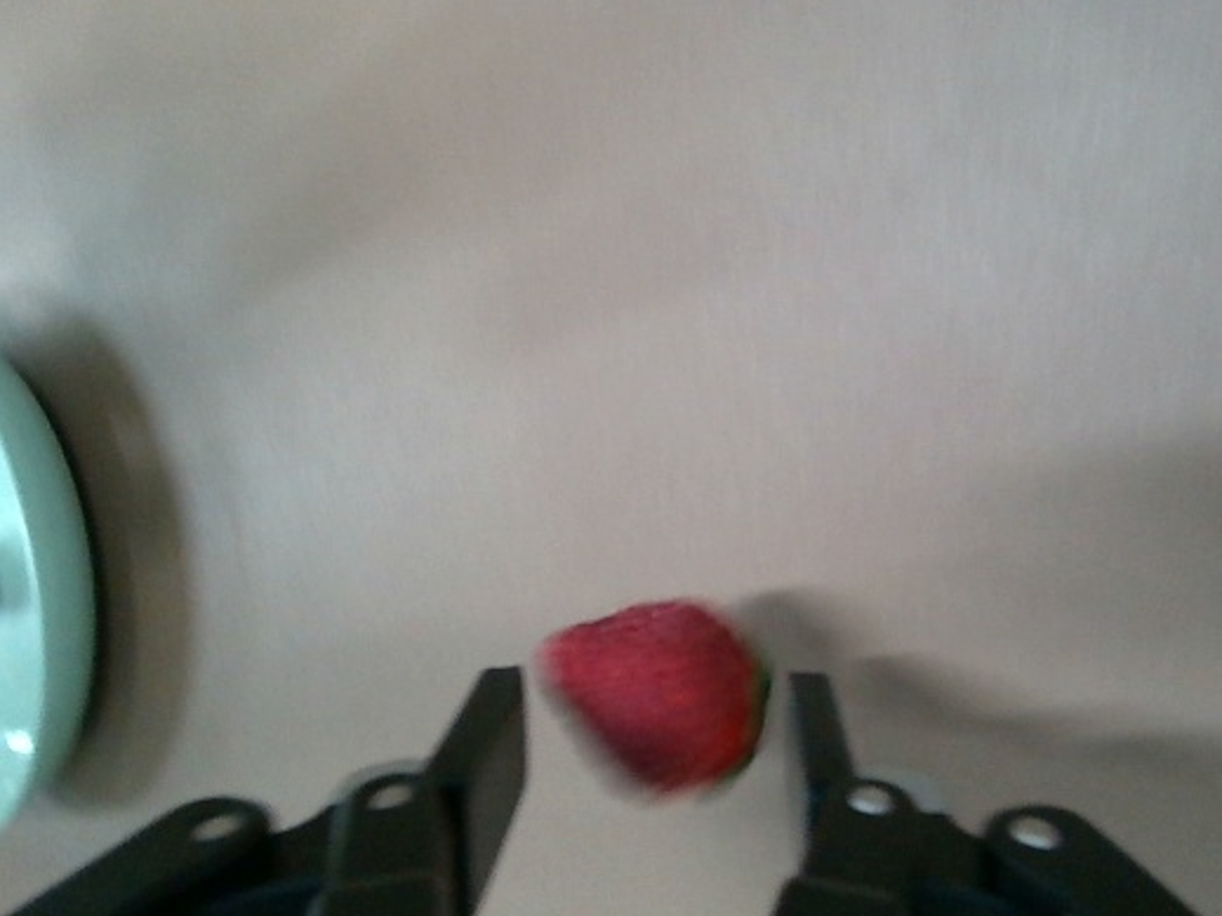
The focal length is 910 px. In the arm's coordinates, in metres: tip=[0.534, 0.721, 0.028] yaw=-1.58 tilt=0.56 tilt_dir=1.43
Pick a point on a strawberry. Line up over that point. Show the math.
Strawberry: at (658, 679)
Spot straight below the gripper: (659, 721)
Error right in the picture ≈ 0.003 m
Error up in the picture ≈ 0.010 m
Picture right, in the arm's axes = (cos(yaw), sin(yaw)) = (cos(-1.58), sin(-1.58)) = (-0.009, -1.000)
Picture up, in the arm's axes = (-sin(yaw), cos(yaw)) = (1.000, -0.009)
Move = error right · picture right + error up · picture up = 0.003 · (-0.009, -1.000) + 0.010 · (1.000, -0.009) = (0.010, -0.003) m
Target = tip + move = (0.534, 0.721) + (0.010, -0.003) = (0.544, 0.718) m
Length of the move = √(0.010² + (-0.003)²) = 0.010 m
Lined up already (within 0.02 m)? 0.010 < 0.02, so yes
